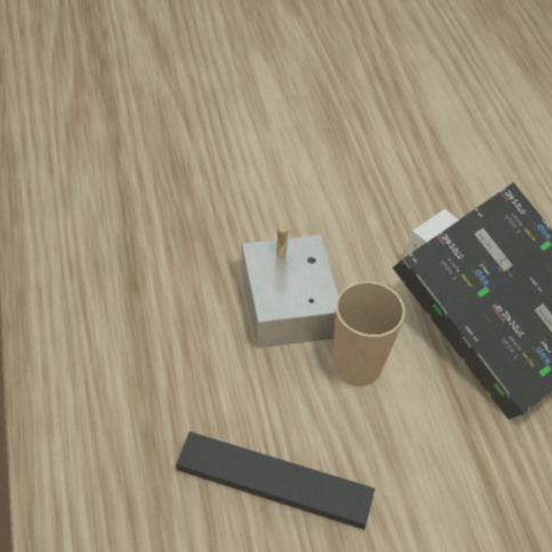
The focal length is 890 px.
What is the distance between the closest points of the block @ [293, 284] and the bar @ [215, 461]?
approx. 9 cm
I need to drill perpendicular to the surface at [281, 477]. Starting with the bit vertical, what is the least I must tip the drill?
approx. 0 deg
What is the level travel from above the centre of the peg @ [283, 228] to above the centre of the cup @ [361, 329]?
approx. 10 cm
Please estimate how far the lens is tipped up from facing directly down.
approx. 38 deg
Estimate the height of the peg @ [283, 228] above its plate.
approx. 3 cm
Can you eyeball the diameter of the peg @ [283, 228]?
approx. 1 cm
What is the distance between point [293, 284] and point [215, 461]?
approx. 16 cm
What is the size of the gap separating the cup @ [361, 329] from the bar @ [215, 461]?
approx. 8 cm
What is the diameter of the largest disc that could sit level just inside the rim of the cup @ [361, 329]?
approx. 5 cm
